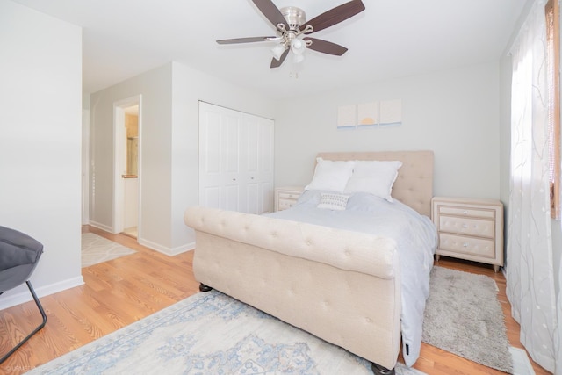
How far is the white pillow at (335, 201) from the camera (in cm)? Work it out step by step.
Endpoints: (319, 199), (347, 203)
Real size ≈ 30.7 cm
Apparent size = √((347 - 319)² + (203 - 199)²) = 28 px
Focal length ≈ 250 px
Distance = focal length · real size / apparent size = 250 · 30.7 / 28 = 274.1 cm
